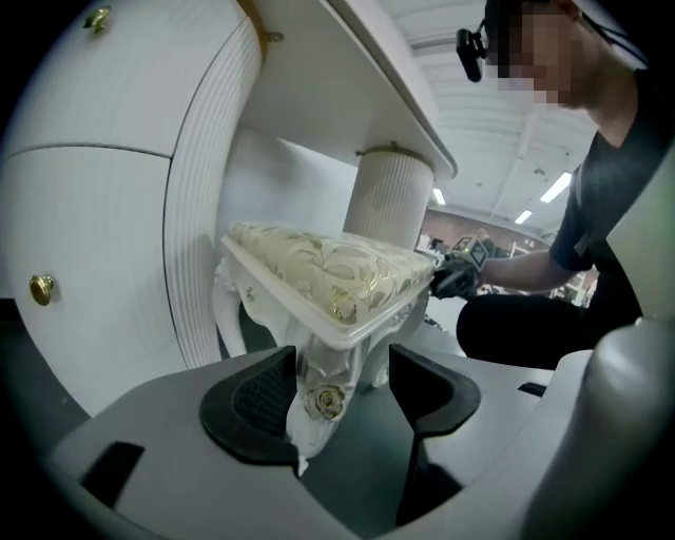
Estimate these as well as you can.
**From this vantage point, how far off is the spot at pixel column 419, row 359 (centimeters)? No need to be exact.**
6

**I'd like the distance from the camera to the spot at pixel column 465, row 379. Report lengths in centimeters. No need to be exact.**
4

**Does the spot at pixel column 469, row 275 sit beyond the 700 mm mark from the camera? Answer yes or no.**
No

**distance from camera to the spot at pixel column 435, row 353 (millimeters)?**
67

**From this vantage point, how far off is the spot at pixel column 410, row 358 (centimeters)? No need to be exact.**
7

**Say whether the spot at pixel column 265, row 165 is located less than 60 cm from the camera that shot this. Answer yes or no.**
Yes

